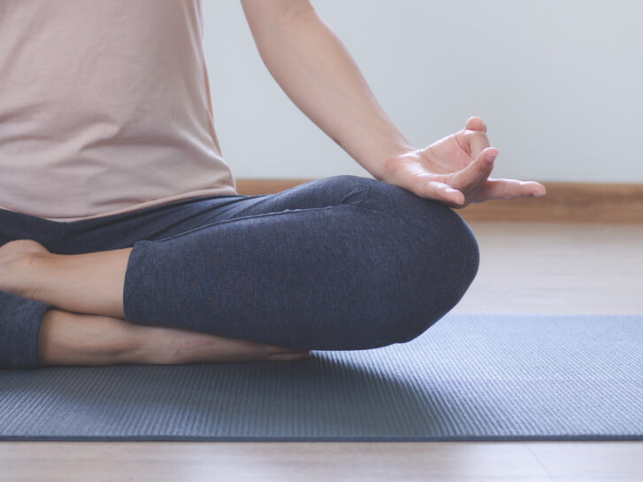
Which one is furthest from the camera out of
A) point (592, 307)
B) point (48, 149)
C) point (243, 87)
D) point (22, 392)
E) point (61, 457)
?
point (243, 87)

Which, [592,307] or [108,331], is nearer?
[108,331]

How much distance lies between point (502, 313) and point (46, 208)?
0.73m

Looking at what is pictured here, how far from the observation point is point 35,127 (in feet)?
3.46

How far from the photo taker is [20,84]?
1.06 meters

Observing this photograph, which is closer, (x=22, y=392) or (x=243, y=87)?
(x=22, y=392)

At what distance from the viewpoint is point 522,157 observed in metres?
2.75

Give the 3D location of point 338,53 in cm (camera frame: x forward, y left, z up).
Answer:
(106, -2, 24)

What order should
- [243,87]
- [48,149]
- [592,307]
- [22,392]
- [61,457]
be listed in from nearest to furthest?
[61,457] → [22,392] → [48,149] → [592,307] → [243,87]

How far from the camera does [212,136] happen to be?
46.5 inches

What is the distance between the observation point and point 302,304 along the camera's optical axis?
0.90 metres

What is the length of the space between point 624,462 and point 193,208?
0.59 metres

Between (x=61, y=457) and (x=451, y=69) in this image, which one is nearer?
(x=61, y=457)

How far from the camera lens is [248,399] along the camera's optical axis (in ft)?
2.81

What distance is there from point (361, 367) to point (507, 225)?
5.78 ft

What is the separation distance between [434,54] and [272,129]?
0.59 m

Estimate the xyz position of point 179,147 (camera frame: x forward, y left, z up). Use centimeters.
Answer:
(110, 19, 13)

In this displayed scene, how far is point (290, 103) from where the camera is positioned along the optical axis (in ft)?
9.01

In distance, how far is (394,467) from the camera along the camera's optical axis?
2.26 ft

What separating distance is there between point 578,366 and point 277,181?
1.83m

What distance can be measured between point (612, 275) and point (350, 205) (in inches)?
39.6

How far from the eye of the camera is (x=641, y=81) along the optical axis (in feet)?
9.00

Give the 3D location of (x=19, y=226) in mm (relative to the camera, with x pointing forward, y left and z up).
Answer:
(1039, 383, 18)
